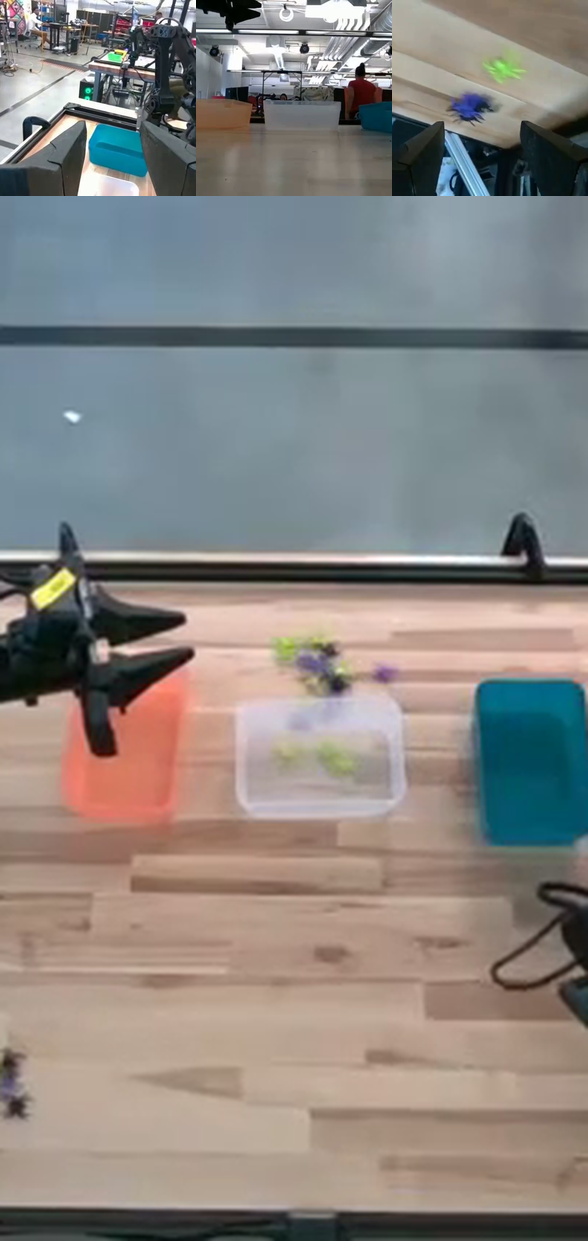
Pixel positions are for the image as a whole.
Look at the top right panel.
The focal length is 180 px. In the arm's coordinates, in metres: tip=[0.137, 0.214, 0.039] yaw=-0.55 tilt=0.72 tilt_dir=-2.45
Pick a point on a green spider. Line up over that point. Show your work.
Green spider: pixel (502, 69)
Going straight down, the gripper lands at: (499, 71)
Offset right in the picture ≈ 0.002 m
Offset up in the picture ≈ 0.002 m
Picture right, in the arm's axes = (cos(yaw), sin(yaw)) = (cos(-0.55), sin(-0.55)) = (0.853, -0.523)
Picture up, in the arm's axes = (-sin(yaw), cos(yaw)) = (0.523, 0.853)
Move = offset right × picture right + offset up × picture up = 0.002 × (0.853, -0.523) + 0.002 × (0.523, 0.853) = (0.003, 0.001) m
Target = tip + move = (0.137, 0.214) + (0.003, 0.001) = (0.140, 0.215) m
Length of the move = √(0.003² + 0.001²) = 0.003 m
Lined up before moving (within 0.02 m)? 0.003 < 0.02, so yes
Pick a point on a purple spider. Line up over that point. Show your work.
Purple spider: pixel (469, 106)
Going straight down, the gripper lands at: (499, 71)
Offset right in the picture ≈ -0.021 m
Offset up in the picture ≈ -0.054 m
Picture right, in the arm's axes = (cos(yaw), sin(yaw)) = (cos(-0.55), sin(-0.55)) = (0.853, -0.523)
Picture up, in the arm's axes = (-sin(yaw), cos(yaw)) = (0.523, 0.853)
Move = offset right × picture right + offset up × picture up = -0.021 × (0.853, -0.523) + (-0.054) × (0.523, 0.853) = (-0.046, -0.035) m
Target = tip + move = (0.137, 0.214) + (-0.046, -0.035) = (0.091, 0.179) m
Length of the move = √((-0.046)² + (-0.035)²) = 0.058 m
Lined up before moving (within 0.02 m)? 0.058 ≥ 0.02, so no
